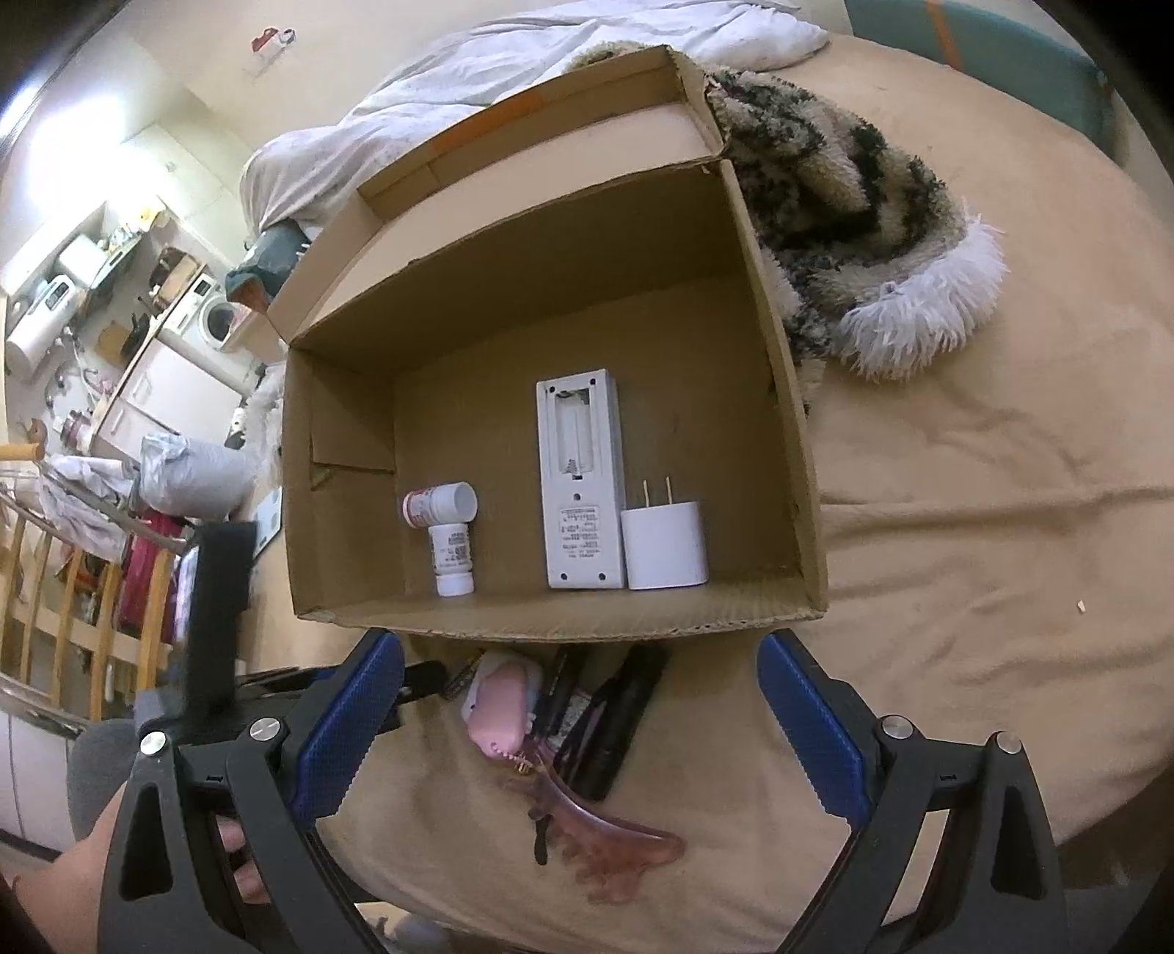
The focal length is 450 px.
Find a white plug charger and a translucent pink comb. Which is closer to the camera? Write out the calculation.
White plug charger: at (664, 547), depth ≈ 22.1 cm
Translucent pink comb: at (608, 843), depth ≈ 18.0 cm
Comparison: 18.0 < 22.1
Closer: translucent pink comb
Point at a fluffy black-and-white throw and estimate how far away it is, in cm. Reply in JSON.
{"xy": [843, 219], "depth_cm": 22.1}
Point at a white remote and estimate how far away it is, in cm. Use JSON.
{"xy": [579, 483], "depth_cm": 24.7}
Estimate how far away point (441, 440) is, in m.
0.310
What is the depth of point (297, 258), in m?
0.474
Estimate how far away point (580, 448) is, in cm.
25.0
